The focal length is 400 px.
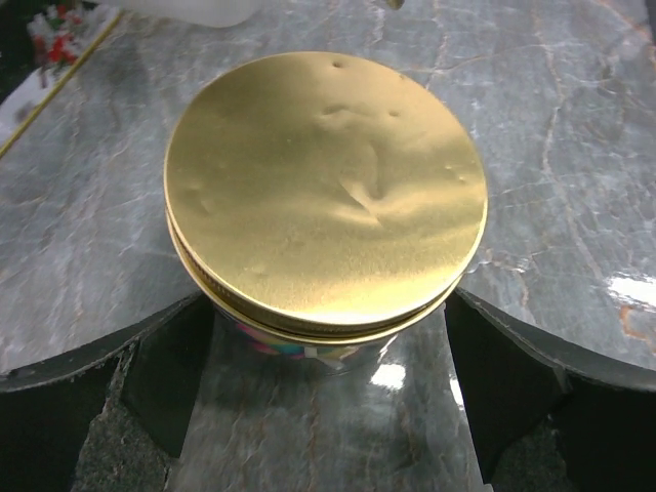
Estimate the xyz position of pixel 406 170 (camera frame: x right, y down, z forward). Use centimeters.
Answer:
(1.9, -2.0, 10.3)

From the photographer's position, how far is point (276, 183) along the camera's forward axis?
0.097 metres

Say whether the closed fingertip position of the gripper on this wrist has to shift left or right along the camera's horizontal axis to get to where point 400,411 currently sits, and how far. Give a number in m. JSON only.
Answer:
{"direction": "right", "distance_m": 0.025}

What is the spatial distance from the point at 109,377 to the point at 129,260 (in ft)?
0.295

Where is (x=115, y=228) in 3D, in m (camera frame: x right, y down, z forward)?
(-0.091, -0.008, 0.166)

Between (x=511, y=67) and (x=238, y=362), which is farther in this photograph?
(x=511, y=67)

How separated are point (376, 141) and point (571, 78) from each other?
202mm

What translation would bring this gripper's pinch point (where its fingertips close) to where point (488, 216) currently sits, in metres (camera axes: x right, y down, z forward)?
(0.073, -0.033, 0.036)

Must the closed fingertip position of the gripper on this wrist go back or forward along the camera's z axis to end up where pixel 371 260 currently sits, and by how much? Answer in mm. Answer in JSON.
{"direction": "back", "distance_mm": 59}

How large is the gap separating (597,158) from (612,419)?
0.192 meters

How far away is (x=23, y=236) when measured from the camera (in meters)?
0.161

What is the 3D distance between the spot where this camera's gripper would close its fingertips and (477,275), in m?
0.066

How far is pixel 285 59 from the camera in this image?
0.115 metres

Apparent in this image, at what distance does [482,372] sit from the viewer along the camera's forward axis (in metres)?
0.113

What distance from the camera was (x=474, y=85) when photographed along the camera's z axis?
0.228m

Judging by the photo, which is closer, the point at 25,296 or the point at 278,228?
the point at 278,228

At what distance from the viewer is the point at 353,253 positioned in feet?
0.297

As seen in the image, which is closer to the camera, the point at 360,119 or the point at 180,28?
the point at 360,119

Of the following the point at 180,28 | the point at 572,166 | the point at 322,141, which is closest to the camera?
the point at 322,141

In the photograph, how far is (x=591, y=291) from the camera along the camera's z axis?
172 millimetres

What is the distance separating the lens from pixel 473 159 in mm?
108

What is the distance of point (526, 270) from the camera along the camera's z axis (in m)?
0.174

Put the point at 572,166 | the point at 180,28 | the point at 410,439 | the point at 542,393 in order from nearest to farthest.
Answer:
1. the point at 542,393
2. the point at 410,439
3. the point at 572,166
4. the point at 180,28

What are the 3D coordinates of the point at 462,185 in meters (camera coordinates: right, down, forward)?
(0.033, -0.016, 0.104)

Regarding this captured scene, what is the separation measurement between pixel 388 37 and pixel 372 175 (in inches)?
7.07
